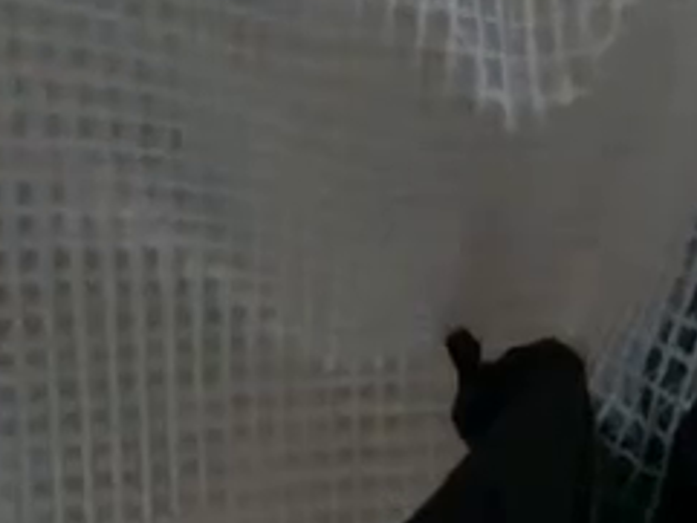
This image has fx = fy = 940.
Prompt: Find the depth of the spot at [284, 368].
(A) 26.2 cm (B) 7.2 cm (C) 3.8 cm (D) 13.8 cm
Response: D

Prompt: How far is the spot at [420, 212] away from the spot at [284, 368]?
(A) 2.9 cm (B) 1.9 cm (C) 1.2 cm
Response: A

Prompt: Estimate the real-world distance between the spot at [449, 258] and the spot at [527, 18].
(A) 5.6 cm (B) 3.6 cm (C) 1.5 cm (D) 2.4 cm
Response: B

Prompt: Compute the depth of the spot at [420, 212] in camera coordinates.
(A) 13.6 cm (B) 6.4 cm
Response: A

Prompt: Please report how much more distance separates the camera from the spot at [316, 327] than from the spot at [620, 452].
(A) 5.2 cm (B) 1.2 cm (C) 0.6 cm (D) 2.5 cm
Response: A

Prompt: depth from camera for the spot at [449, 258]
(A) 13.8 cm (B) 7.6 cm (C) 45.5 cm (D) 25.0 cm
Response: A

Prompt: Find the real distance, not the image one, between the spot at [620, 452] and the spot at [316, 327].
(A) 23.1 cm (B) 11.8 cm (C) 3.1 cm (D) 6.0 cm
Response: D

